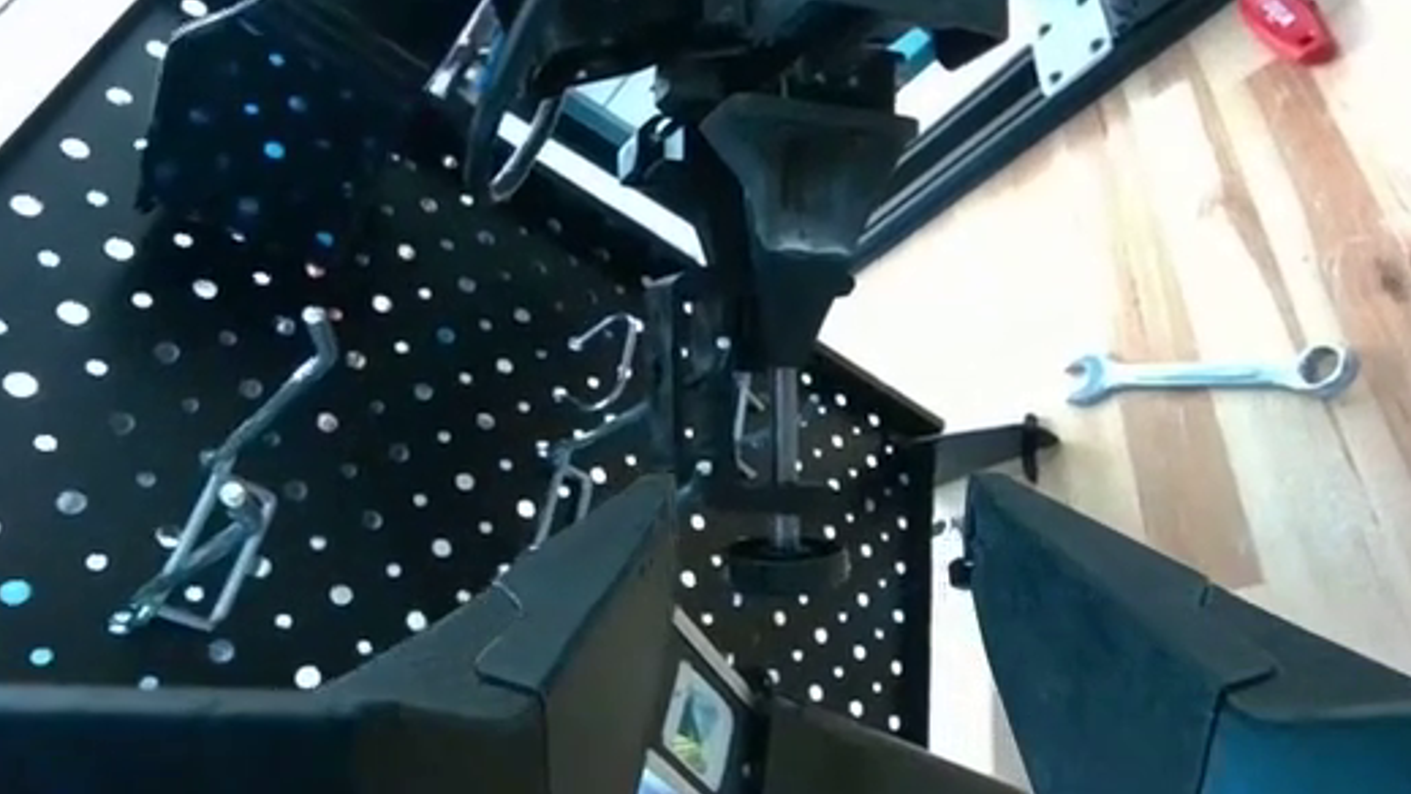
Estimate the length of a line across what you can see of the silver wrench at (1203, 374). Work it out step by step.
Real size ≈ 13.2 cm
Edges: (1071, 379), (1354, 369)
Size in the image = sqrt((1354 - 1071)^2 + (379 - 369)^2) = 283 px
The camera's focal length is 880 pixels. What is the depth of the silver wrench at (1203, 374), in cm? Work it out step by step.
Distance from the camera = focal length * real size / size in the image = 880 * 13.2 / 283 = 41.0 cm
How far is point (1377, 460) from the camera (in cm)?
32.0
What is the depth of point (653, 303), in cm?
28.6
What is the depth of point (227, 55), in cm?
21.4
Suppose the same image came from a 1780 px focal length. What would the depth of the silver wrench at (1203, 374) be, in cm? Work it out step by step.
Distance from the camera = focal length * real size / size in the image = 1780 * 13.2 / 283 = 83.0 cm
